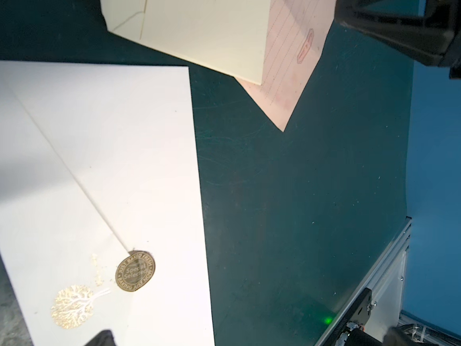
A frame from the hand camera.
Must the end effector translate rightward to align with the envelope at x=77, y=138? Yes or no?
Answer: no
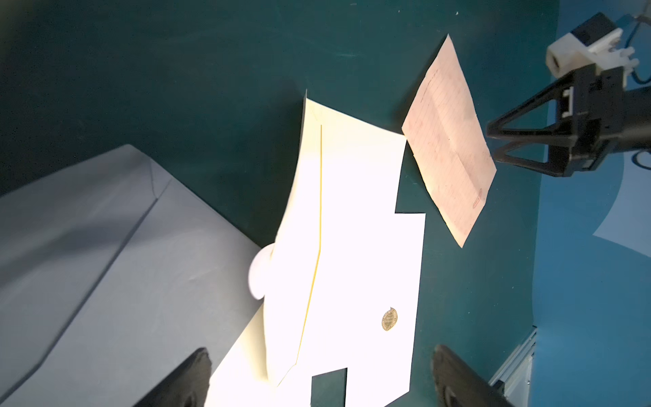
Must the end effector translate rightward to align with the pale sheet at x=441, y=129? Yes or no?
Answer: yes
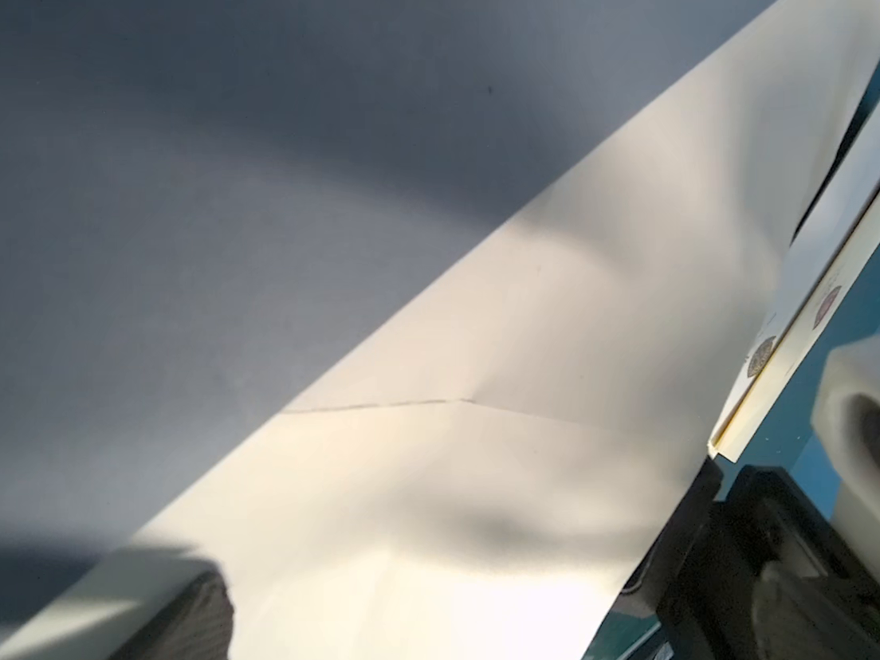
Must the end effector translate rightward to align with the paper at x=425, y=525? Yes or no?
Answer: no
